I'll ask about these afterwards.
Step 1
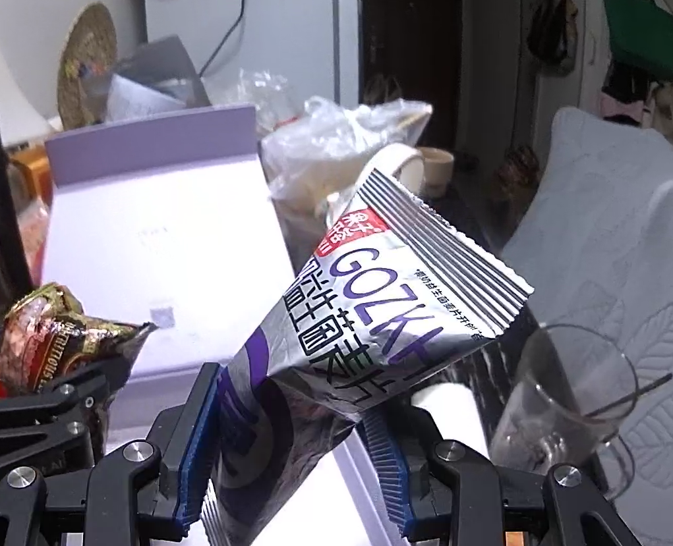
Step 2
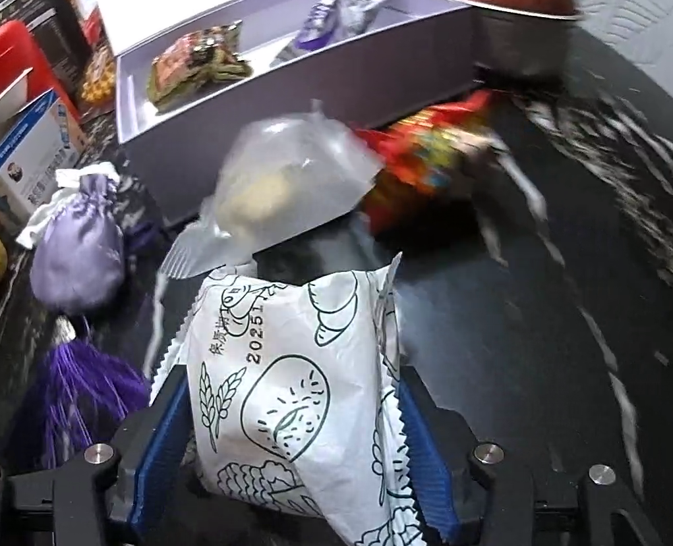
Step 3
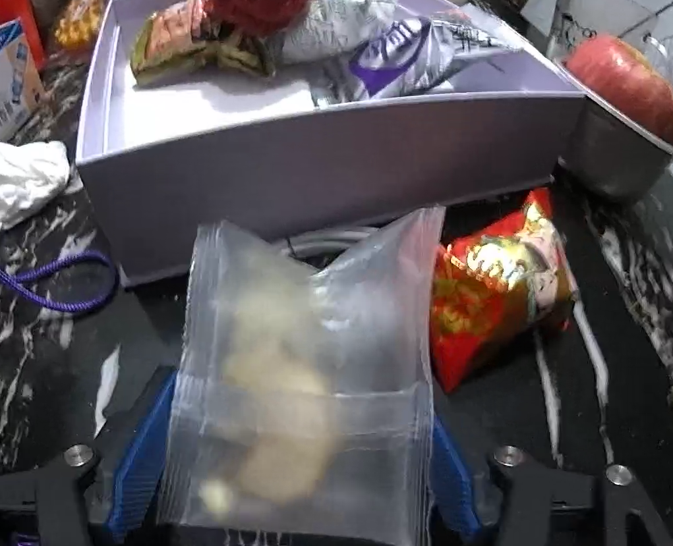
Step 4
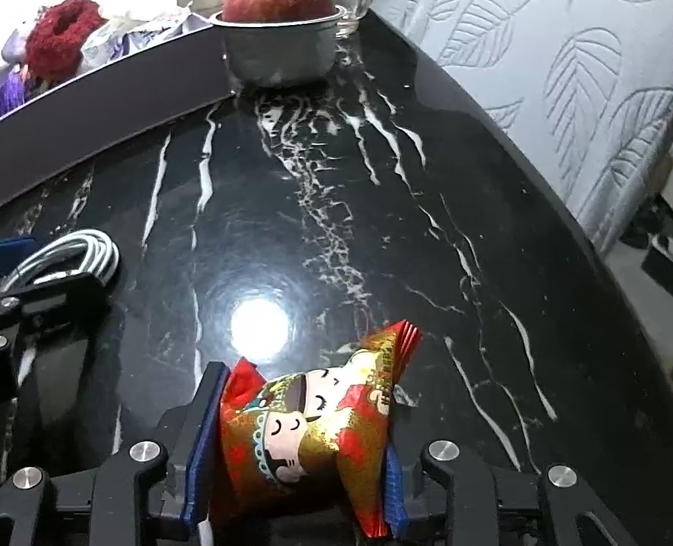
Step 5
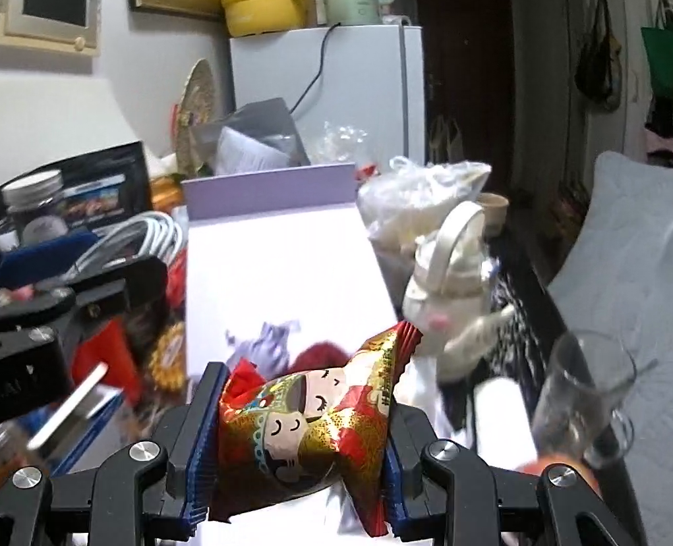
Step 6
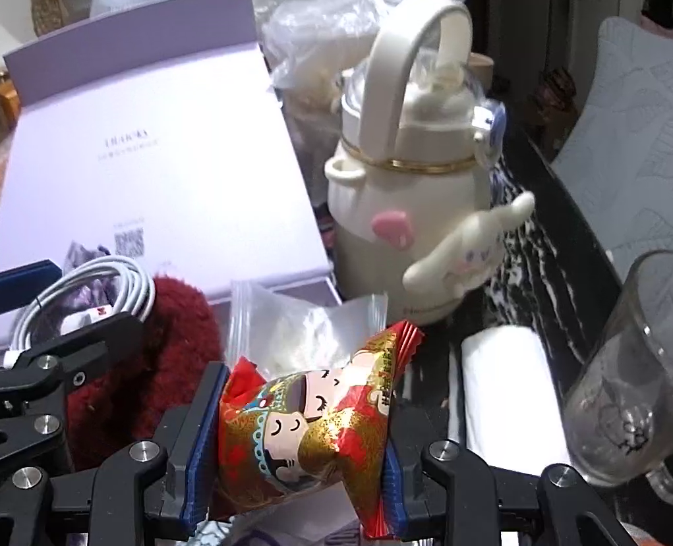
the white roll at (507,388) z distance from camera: 19.8 centimeters
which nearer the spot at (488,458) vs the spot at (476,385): the spot at (488,458)
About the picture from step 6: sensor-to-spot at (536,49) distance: 236.5 centimeters
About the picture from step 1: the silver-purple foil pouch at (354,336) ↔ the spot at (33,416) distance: 13.2 centimeters
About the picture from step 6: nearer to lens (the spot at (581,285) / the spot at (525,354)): the spot at (525,354)
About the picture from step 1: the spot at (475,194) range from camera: 287.1 centimeters
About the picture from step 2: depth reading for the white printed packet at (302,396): 9.0 centimeters
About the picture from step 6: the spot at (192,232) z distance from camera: 22.6 centimeters
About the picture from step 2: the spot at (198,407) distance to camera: 10.0 centimeters
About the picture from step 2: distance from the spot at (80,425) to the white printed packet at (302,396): 12.4 centimeters
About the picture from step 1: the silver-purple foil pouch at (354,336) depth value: 7.9 centimeters
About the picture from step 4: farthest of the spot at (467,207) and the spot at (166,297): the spot at (467,207)
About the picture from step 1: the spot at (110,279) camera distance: 30.1 centimeters
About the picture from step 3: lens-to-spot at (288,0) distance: 18.8 centimeters
